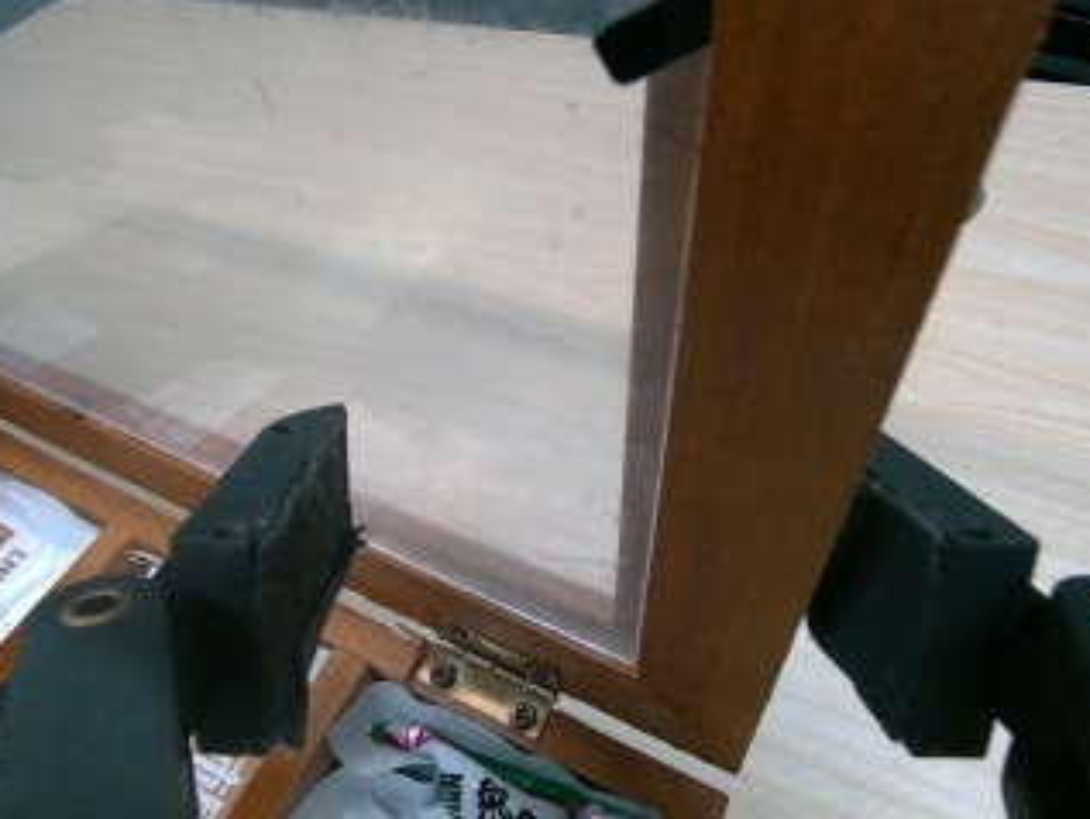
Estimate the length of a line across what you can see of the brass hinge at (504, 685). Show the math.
Physical size: about 2.5 cm
Endpoints: (427, 647), (553, 710)
Size in the image = sqrt((553 - 427)^2 + (710 - 647)^2) = 141 px
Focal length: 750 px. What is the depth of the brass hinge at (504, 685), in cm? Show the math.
Depth = focal length * physical size / size in the image = 750 * 2.5 / 141 = 13.3 cm
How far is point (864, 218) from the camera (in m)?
0.05
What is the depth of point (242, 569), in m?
0.07
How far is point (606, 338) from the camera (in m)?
0.07
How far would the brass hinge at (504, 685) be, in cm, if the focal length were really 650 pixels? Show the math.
Depth = focal length * physical size / size in the image = 650 * 2.5 / 141 = 11.5 cm
